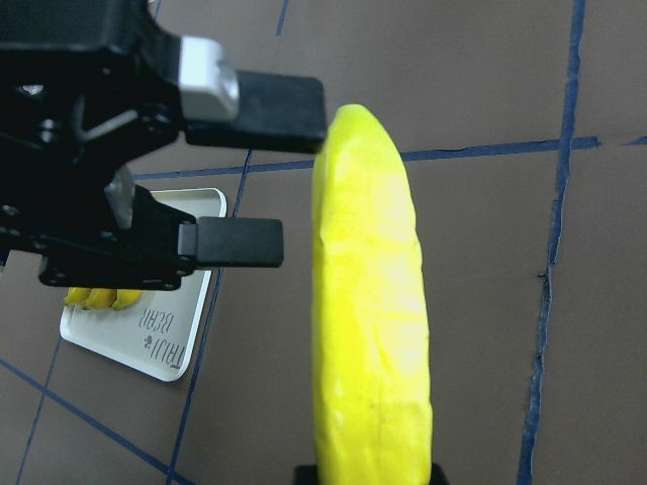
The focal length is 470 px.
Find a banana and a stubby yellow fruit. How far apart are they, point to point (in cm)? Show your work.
Banana: at (126, 297), depth: about 70.4 cm
Stubby yellow fruit: at (369, 308), depth: about 12.6 cm
Gap in the image plane: about 31.7 cm
Depth gap = 70.4 - 12.6 = 57.8 cm
Straight-line distance = sqrt(gap in the image plane^2 + depth gap^2) = sqrt(31.7^2 + 57.8^2) = 65.9 cm
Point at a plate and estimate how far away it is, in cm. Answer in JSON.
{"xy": [149, 335], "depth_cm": 67.5}
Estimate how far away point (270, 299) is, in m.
0.547
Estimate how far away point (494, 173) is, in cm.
41.7
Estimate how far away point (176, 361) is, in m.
0.621
